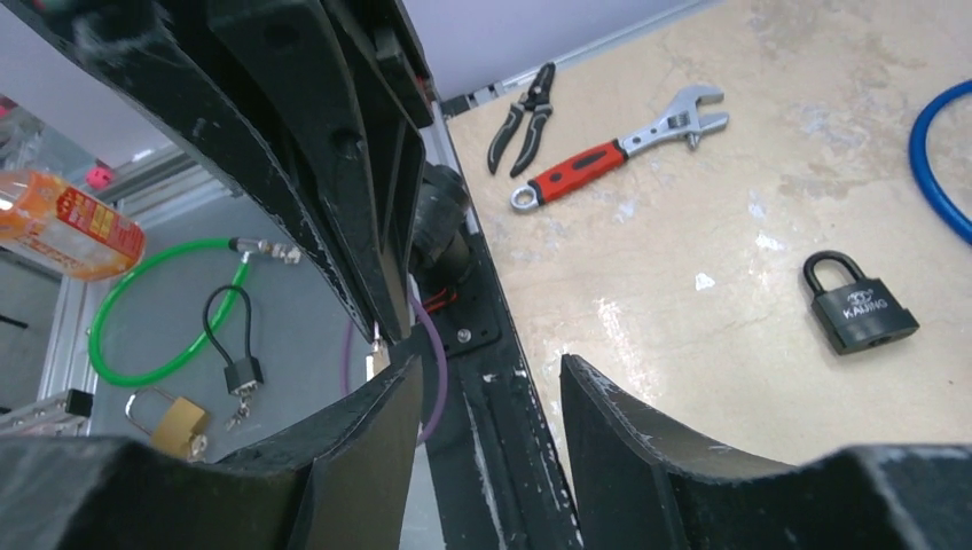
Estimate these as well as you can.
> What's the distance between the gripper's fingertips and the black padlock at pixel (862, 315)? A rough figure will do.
My estimate: 15 in.
